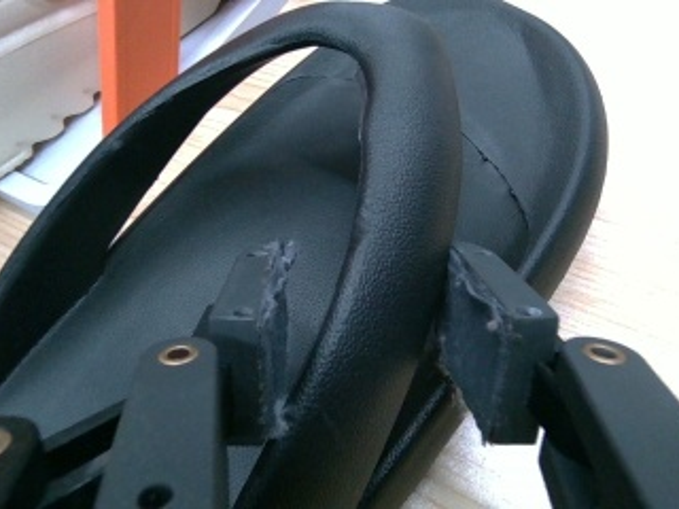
Tell me how far into the scene pixel 298,138 sits, measured from the camera. (Unit: inches) Return JSON.
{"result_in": 6.5}
Along the viewing direction, how far away is pixel 143,374? (Unit: inches) Return JSON.
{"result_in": 2.4}
How far from the camera would you say pixel 378,213 is? (Unit: inches) Return JSON.
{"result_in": 3.2}
Tell me which of pixel 389,204 and pixel 100,374 is more distant from the lens. Return JSON.
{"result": "pixel 100,374"}
Give me the range from the camera to pixel 588,166. (Unit: inches) Return JSON.
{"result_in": 5.0}
